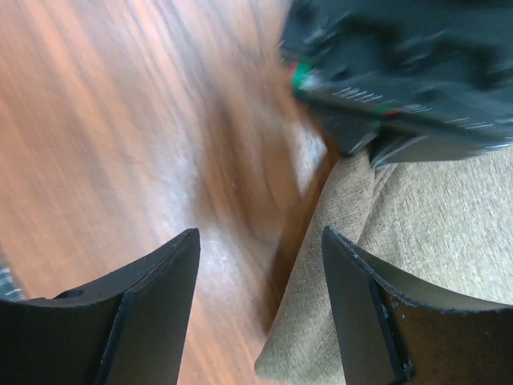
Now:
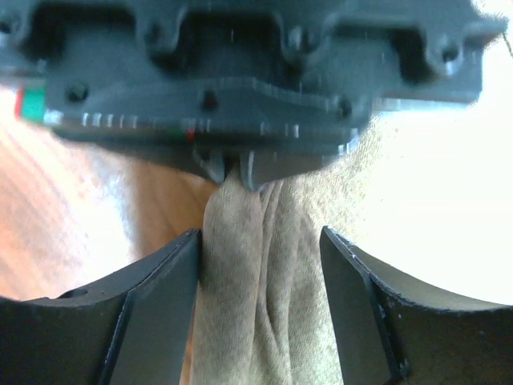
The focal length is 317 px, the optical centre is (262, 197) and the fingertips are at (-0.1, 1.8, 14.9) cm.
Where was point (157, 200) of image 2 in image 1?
[264, 163]
